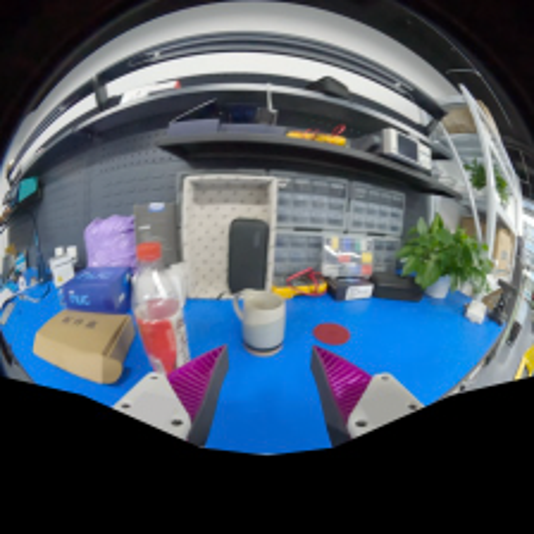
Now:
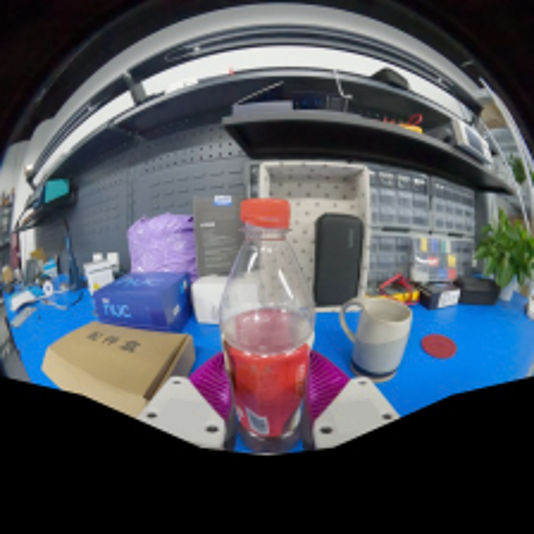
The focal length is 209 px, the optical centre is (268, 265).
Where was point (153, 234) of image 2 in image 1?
[104, 234]
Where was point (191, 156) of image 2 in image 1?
[138, 159]
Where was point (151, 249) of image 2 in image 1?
[103, 246]
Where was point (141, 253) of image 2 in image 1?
[96, 250]
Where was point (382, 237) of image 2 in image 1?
[294, 236]
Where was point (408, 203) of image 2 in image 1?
[324, 206]
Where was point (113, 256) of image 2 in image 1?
[72, 249]
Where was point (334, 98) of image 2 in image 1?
[264, 111]
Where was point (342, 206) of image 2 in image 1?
[255, 210]
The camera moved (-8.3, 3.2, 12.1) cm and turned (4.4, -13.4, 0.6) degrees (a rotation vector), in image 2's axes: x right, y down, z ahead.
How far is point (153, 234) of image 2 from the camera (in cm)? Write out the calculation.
In image 1: (104, 234)
Lens distortion: too large to triangulate
Depth by eye ≈ 48.7 cm
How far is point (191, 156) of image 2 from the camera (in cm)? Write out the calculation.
In image 1: (138, 159)
Lens distortion: too large to triangulate
Depth by eye ≈ 66.7 cm
